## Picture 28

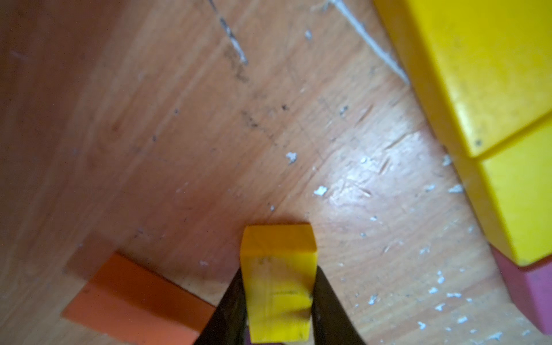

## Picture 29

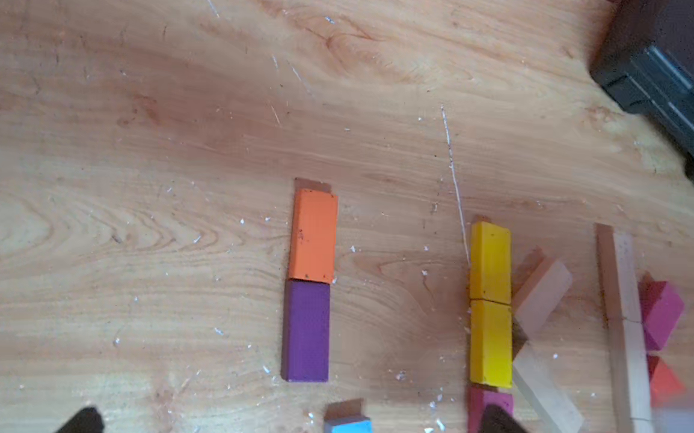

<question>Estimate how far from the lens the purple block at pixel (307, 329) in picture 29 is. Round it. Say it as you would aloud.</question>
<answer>Twenty-seven centimetres</answer>
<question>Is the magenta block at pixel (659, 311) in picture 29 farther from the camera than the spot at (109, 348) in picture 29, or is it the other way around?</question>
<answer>The magenta block at pixel (659, 311) in picture 29</answer>
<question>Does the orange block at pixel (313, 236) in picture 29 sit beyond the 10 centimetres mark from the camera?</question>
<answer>Yep</answer>
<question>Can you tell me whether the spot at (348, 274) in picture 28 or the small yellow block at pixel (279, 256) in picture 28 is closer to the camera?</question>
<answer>The small yellow block at pixel (279, 256) in picture 28</answer>
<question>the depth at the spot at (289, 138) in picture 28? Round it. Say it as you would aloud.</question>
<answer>Seven centimetres</answer>
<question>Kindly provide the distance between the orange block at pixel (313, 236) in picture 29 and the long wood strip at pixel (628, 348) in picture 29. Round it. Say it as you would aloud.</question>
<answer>Thirty-one centimetres</answer>
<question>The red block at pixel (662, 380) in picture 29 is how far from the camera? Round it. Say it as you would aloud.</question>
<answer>Forty-one centimetres</answer>
